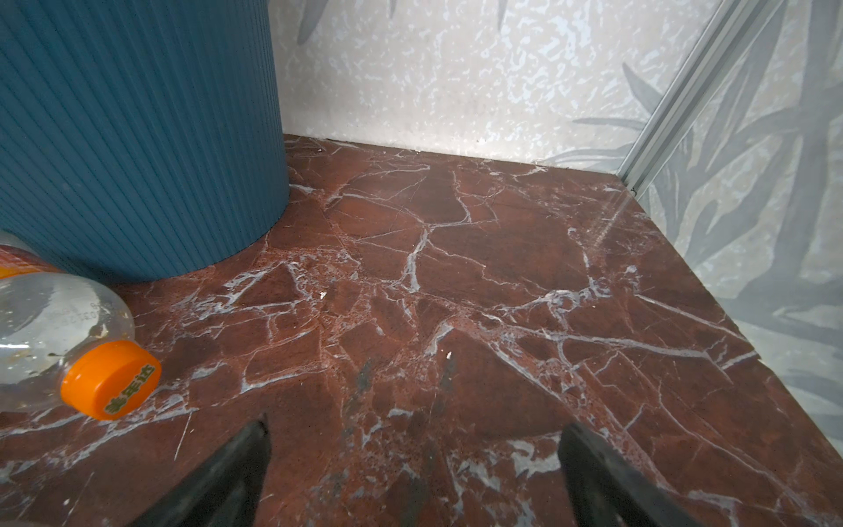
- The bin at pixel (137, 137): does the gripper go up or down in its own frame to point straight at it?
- up
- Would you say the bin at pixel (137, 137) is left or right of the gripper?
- left
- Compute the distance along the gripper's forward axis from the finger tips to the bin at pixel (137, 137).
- 11.0 cm
